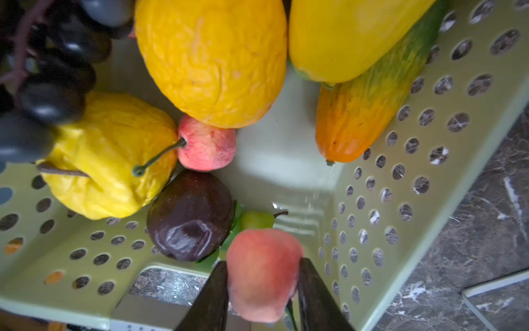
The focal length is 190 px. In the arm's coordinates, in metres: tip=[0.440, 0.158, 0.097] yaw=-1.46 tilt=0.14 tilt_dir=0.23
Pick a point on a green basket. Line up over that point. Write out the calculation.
Green basket: pixel (429, 171)
Spot straight below the gripper: (262, 269)
Gap right in the picture ≈ 0.073 m
Gap up in the picture ≈ 0.049 m
Picture right, in the arm's axes = (cos(yaw), sin(yaw)) = (cos(-1.46), sin(-1.46)) = (0.111, -0.994)
Picture up, in the arm's axes = (-sin(yaw), cos(yaw)) = (0.994, 0.111)
Move = gap right · picture right + gap up · picture up = 0.073 · (0.111, -0.994) + 0.049 · (0.994, 0.111) = (0.057, -0.067) m
Target = tip + move = (0.440, 0.158) + (0.057, -0.067) = (0.497, 0.091) m
Distance to move = √(0.057² + (-0.067)²) = 0.088 m
Already lined up (within 0.02 m)? 0.088 ≥ 0.02, so no
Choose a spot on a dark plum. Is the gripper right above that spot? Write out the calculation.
Dark plum: pixel (190, 214)
Spot straight below the gripper: (262, 269)
Gap right in the picture ≈ -0.045 m
Gap up in the picture ≈ 0.014 m
Picture right, in the arm's axes = (cos(yaw), sin(yaw)) = (cos(-1.46), sin(-1.46)) = (0.111, -0.994)
Picture up, in the arm's axes = (-sin(yaw), cos(yaw)) = (0.994, 0.111)
Move = gap right · picture right + gap up · picture up = -0.045 · (0.111, -0.994) + 0.014 · (0.994, 0.111) = (0.009, 0.046) m
Target = tip + move = (0.440, 0.158) + (0.009, 0.046) = (0.449, 0.204) m
Distance to move = √(0.009² + 0.046²) = 0.047 m
Lined up (within 0.02 m)? 0.047 ≥ 0.02, so no
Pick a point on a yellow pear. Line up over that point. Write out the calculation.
Yellow pear: pixel (109, 166)
Spot straight below the gripper: (262, 269)
Gap right in the picture ≈ -0.076 m
Gap up in the picture ≈ 0.048 m
Picture right, in the arm's axes = (cos(yaw), sin(yaw)) = (cos(-1.46), sin(-1.46)) = (0.111, -0.994)
Picture up, in the arm's axes = (-sin(yaw), cos(yaw)) = (0.994, 0.111)
Move = gap right · picture right + gap up · picture up = -0.076 · (0.111, -0.994) + 0.048 · (0.994, 0.111) = (0.039, 0.081) m
Target = tip + move = (0.440, 0.158) + (0.039, 0.081) = (0.479, 0.239) m
Distance to move = √(0.039² + 0.081²) = 0.090 m
Already lined up (within 0.02 m)? 0.090 ≥ 0.02, so no
